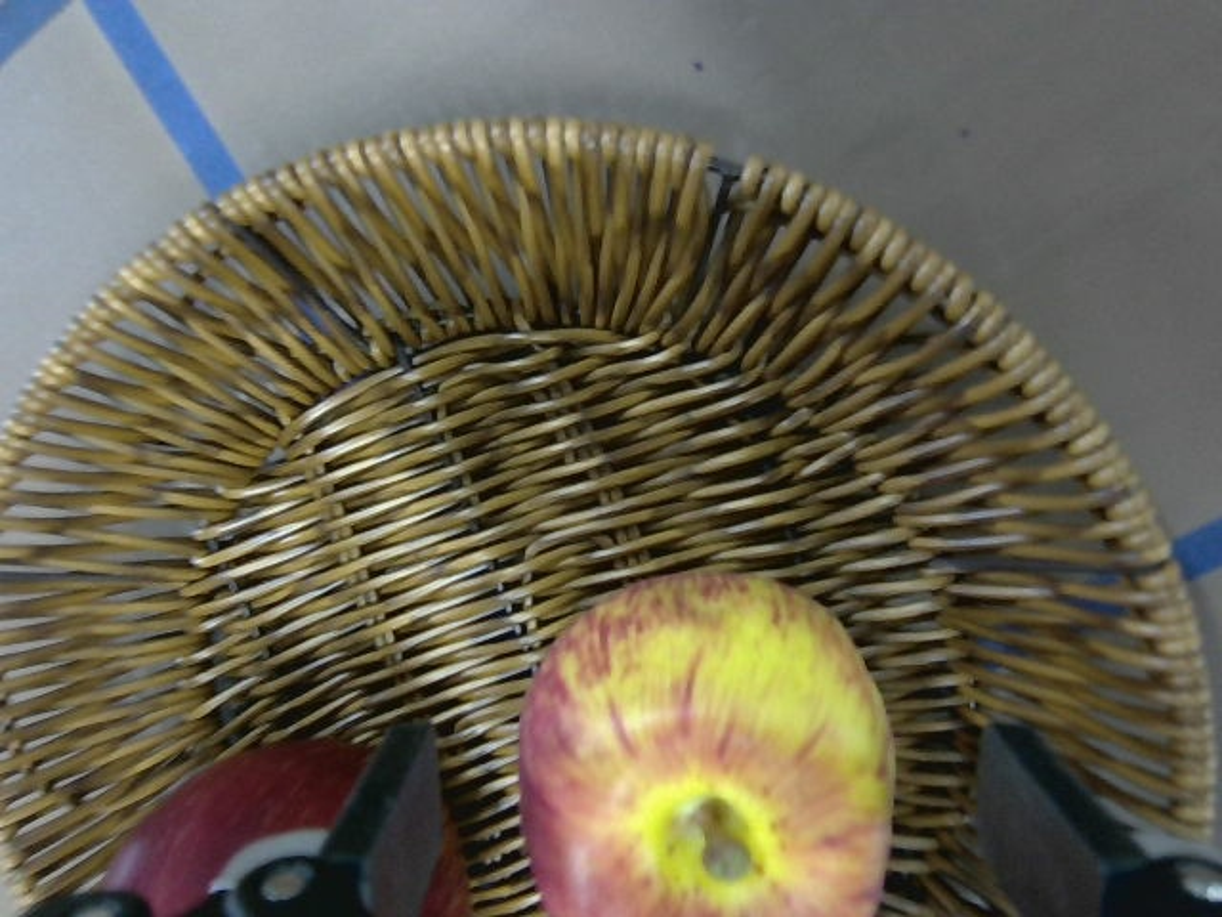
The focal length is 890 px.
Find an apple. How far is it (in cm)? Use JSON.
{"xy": [711, 763], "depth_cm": 13.5}
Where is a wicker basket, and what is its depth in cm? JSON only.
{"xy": [455, 381], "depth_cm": 19.5}
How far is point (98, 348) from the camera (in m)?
0.171
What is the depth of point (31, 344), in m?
0.211
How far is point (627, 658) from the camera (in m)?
0.147
